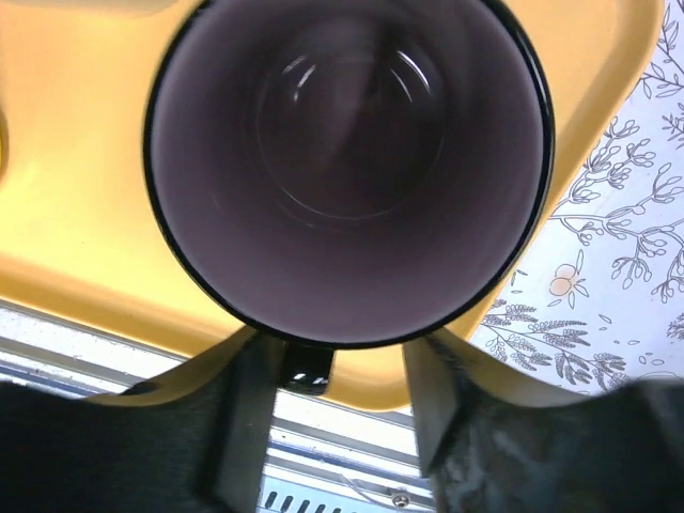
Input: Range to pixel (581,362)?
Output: It's 0.223 meters away.
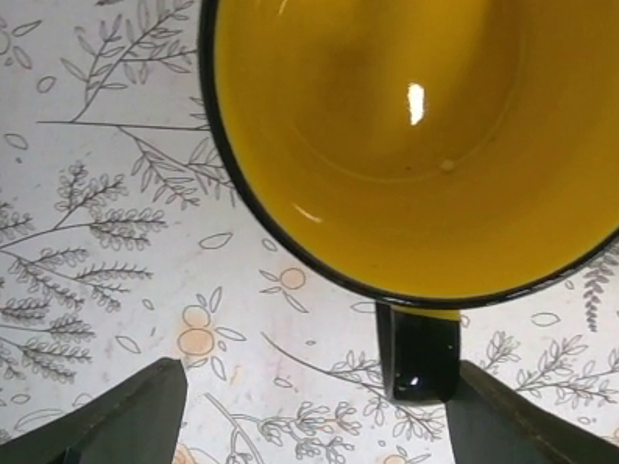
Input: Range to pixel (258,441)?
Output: It's 0.229 meters away.
